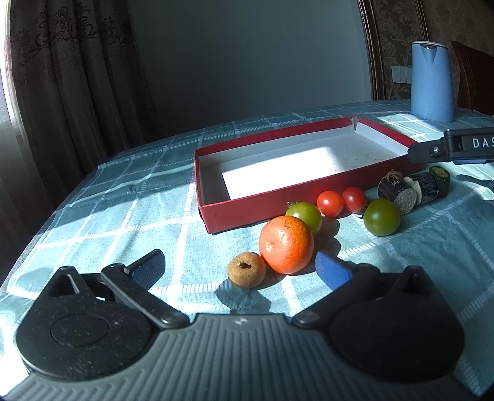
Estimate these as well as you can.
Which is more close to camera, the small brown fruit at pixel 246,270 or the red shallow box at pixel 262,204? small brown fruit
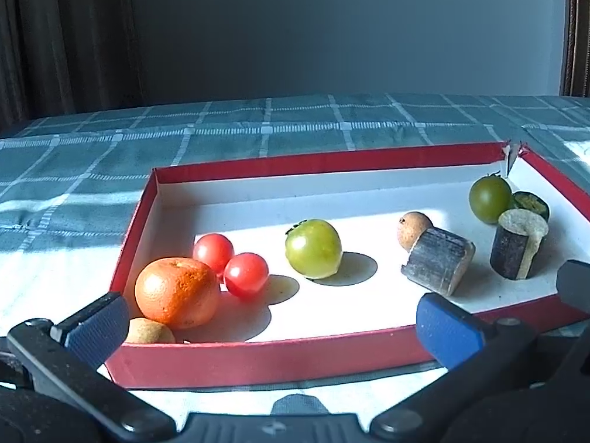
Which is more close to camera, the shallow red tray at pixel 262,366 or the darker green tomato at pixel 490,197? shallow red tray
